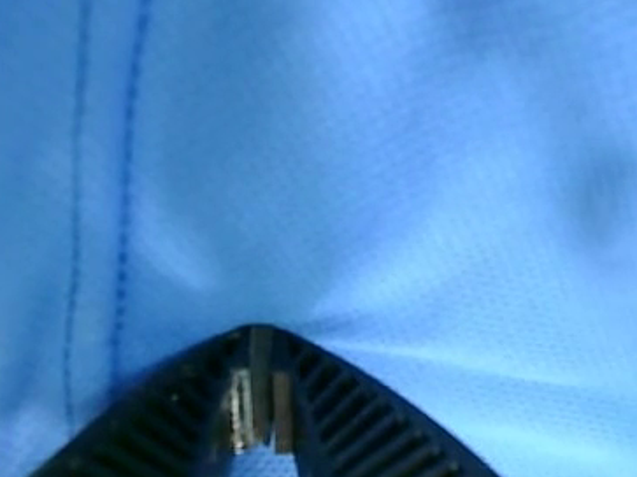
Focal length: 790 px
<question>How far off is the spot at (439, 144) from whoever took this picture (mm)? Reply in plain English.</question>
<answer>Close to 116 mm.</answer>
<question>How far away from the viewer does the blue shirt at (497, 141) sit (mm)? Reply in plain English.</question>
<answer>Somewhere near 117 mm.</answer>
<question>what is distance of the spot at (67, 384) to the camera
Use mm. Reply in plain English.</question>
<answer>About 132 mm from the camera.</answer>
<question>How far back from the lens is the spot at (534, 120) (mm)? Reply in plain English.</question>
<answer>116 mm from the camera.</answer>
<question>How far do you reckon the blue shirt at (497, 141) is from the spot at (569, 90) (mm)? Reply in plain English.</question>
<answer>Straight line: 12 mm.</answer>
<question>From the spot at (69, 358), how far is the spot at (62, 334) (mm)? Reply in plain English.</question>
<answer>Looks like 5 mm.</answer>
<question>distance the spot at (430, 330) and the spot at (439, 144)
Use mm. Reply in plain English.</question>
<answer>Just about 33 mm.</answer>
